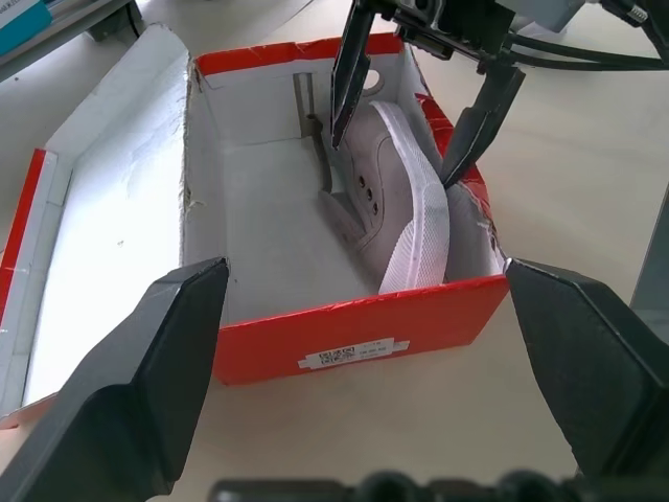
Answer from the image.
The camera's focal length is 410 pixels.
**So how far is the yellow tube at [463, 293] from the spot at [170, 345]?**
I'd need a view that shows the yellow tube, and this one doesn't.

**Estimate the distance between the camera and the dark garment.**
The camera can't see the dark garment from here.

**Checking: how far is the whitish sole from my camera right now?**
roughly 0.196 meters

